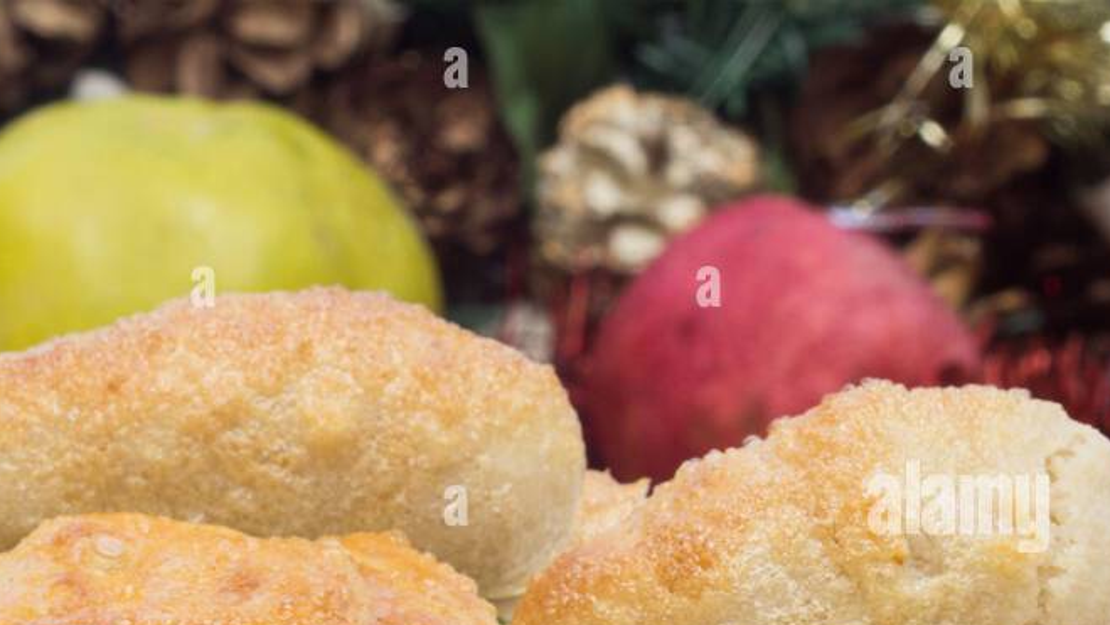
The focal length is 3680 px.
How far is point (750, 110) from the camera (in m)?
0.616
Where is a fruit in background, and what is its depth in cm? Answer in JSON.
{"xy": [145, 223], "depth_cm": 55.0}
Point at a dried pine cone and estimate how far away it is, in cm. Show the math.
Position in the image: (634, 179)
Edge pixels: (533, 228), (736, 130)
Apparent span = √((736 - 533)² + (228 - 130)²) = 225 px
Actual span ≈ 3.7 cm
Distance from the camera = focal length × actual span / apparent span = 3680 × 3.7 / 225 = 60.5 cm
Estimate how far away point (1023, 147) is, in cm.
59.0
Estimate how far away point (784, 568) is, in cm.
40.7
